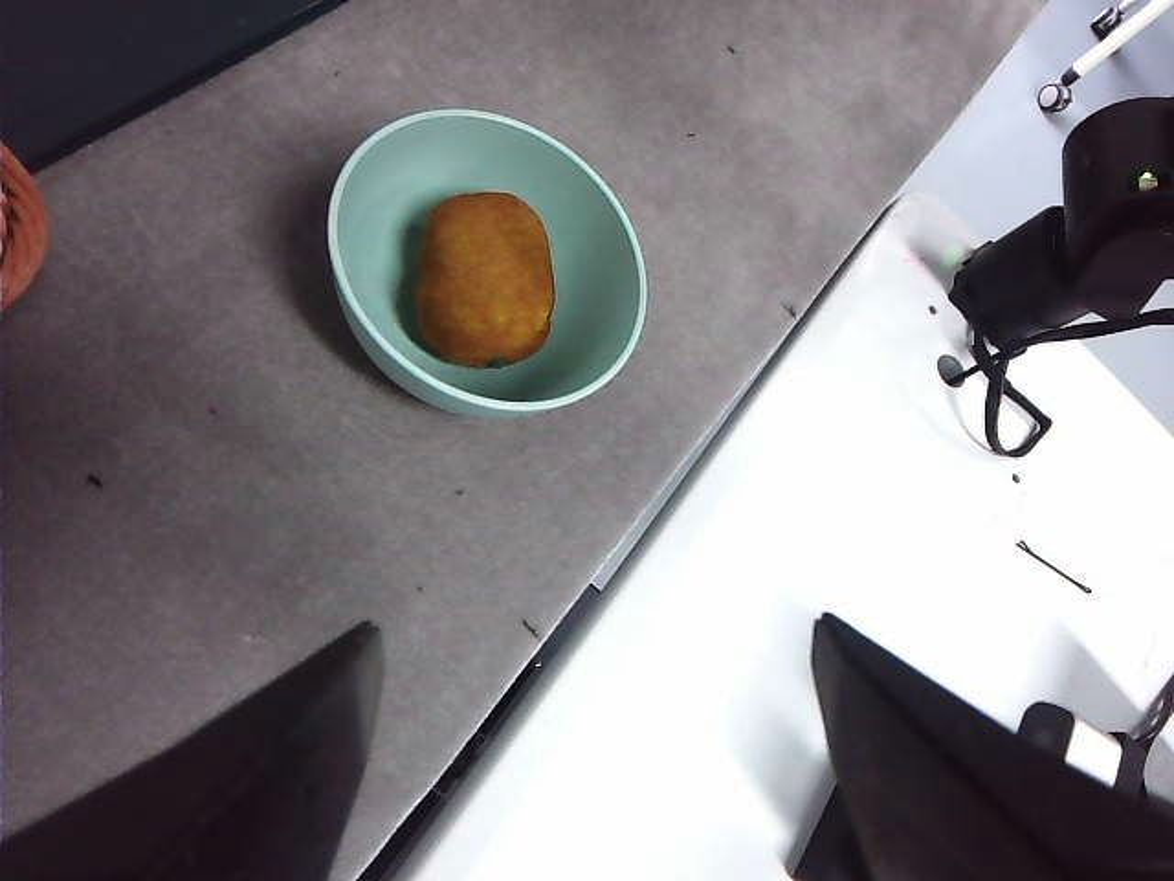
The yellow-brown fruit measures 5cm across.
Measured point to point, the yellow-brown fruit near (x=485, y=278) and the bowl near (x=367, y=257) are 5cm apart.
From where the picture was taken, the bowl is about 33cm away.
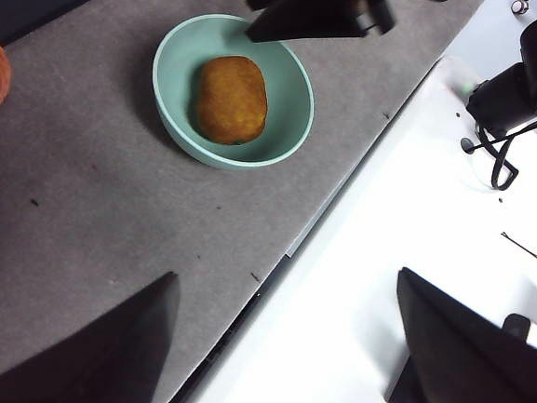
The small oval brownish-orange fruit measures 5cm across.
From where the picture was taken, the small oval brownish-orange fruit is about 31cm away.
